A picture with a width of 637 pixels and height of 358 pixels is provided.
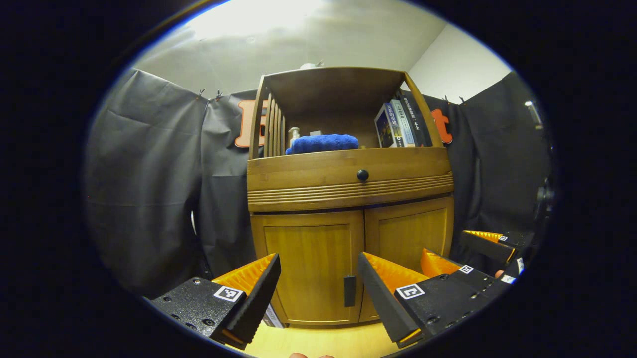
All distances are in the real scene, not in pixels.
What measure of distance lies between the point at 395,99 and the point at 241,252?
1.083 metres

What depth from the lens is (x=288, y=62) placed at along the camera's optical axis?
0.931 metres

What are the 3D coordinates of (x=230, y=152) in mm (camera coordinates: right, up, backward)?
(-458, 166, -733)

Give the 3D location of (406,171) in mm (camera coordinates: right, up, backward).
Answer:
(206, 22, -328)

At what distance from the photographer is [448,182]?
0.314m

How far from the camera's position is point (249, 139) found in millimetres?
748

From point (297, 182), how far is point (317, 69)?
0.481 metres

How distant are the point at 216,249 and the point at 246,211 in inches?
10.72

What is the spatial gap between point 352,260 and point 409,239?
0.157 m

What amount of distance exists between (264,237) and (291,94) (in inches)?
25.08

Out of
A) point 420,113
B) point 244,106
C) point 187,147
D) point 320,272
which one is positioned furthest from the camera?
point 244,106

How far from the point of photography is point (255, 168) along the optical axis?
35.3 cm

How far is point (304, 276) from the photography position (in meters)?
0.330

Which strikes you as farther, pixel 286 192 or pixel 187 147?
pixel 187 147

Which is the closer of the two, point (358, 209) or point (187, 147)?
point (358, 209)

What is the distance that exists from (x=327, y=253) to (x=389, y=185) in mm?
225

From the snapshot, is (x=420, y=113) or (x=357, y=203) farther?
(x=420, y=113)

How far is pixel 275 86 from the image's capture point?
536 mm

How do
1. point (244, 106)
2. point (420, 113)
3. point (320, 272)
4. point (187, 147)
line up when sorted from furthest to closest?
point (244, 106) → point (187, 147) → point (420, 113) → point (320, 272)

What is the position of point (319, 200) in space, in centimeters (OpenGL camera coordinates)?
(0.4, -4.8, -33.5)

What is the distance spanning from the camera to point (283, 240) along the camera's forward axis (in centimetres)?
33.6

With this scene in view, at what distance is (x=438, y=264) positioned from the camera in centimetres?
8.3

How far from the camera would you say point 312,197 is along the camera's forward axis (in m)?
0.336
